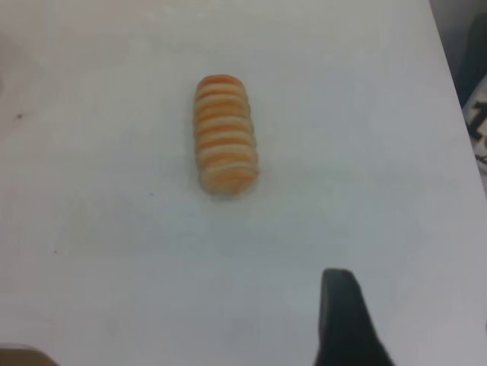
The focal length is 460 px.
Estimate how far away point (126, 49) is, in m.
0.57
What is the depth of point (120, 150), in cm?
49.2
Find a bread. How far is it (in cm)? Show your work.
Location: (225, 144)
Opposite edges: (195, 137), (253, 132)
Apparent size = √((253 - 195)² + (137 - 132)²) = 58 px
Physical size ≈ 6.0 cm
Depth = focal length · physical size / apparent size = 460 · 6.0 / 58 = 47.6 cm
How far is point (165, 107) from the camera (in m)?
0.53
